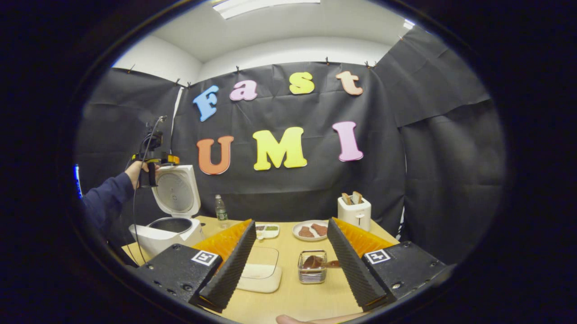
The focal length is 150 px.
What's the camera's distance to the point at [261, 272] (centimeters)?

The depth is 32.3 cm.

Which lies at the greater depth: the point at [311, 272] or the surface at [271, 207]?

The surface at [271, 207], by depth.

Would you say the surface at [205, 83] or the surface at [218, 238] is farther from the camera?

The surface at [205, 83] lies farther out.

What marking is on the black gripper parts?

Each has a small square black-and-white marker on it.

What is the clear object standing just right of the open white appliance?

It is a plastic bottle.

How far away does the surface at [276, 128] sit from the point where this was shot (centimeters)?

Close to 98.4 cm.

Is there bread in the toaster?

Yes, slices of bread are sticking out of the toaster.

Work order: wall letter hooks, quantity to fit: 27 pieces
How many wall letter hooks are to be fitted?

27 pieces

